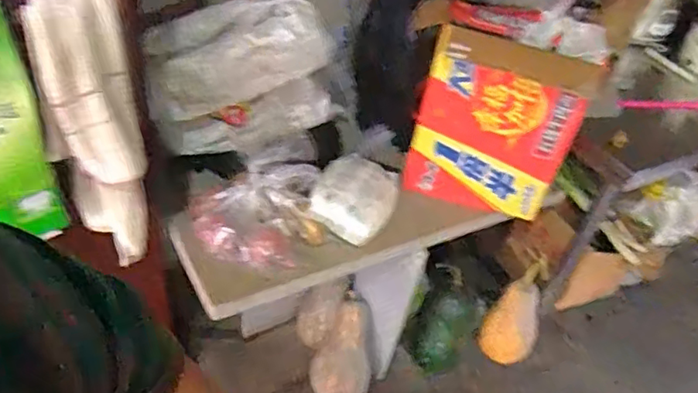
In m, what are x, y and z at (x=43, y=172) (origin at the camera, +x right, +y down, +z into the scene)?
(-0.426, -0.034, 0.837)

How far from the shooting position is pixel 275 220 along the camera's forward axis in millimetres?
1178

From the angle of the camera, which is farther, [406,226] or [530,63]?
[406,226]

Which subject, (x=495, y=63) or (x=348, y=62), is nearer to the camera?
(x=495, y=63)

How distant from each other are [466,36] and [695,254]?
1448 millimetres

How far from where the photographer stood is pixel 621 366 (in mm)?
1719

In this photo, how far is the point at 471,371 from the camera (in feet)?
5.378

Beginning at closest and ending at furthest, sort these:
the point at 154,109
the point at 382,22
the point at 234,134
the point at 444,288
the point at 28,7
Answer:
the point at 28,7, the point at 154,109, the point at 234,134, the point at 382,22, the point at 444,288

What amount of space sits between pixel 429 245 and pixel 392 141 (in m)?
0.308

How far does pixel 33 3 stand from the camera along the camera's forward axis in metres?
0.734

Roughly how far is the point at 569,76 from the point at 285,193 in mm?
603

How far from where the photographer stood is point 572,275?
62.68 inches

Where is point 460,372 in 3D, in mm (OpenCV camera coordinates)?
(317, 498, 1634)

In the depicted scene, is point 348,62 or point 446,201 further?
point 348,62

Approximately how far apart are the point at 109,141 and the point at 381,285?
2.789 ft

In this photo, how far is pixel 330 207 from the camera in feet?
3.985

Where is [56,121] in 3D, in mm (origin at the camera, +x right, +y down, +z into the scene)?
(-397, -102, 814)

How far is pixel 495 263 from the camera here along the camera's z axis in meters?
1.716

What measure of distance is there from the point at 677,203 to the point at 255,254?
128.0cm

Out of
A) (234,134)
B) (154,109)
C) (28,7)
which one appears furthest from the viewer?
(234,134)

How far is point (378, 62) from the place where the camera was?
146.2 centimetres

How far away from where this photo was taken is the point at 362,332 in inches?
60.21

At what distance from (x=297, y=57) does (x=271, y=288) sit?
0.434m
